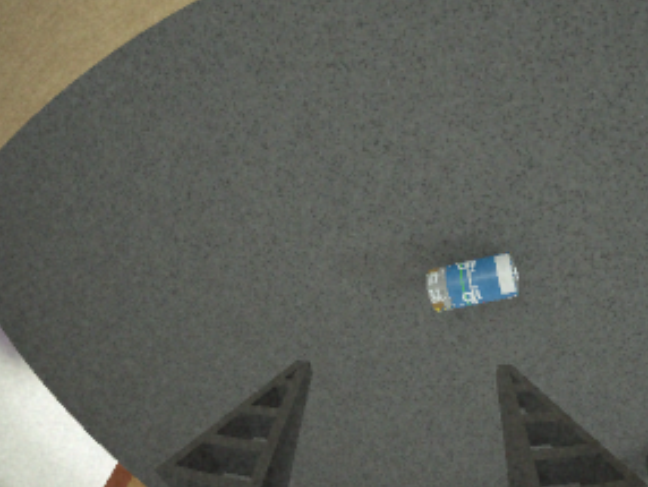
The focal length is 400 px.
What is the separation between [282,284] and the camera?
28.9cm

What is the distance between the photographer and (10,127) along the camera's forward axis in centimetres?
152.9

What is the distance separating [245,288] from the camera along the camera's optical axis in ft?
1.004

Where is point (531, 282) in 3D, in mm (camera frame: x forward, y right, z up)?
(217, 126, -24)

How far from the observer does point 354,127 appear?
20.9cm

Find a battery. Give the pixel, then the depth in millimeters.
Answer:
(472, 282), 205 millimeters

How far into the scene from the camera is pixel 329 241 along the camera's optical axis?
25.4cm

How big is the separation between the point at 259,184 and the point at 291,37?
94 millimetres

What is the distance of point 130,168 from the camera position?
0.286 m

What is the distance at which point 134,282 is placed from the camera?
0.362 metres

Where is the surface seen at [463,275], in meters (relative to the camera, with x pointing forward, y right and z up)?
(0.209, 0.077, -0.018)

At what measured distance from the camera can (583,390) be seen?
0.248 m

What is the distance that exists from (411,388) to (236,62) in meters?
0.272

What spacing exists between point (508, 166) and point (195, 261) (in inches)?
9.49
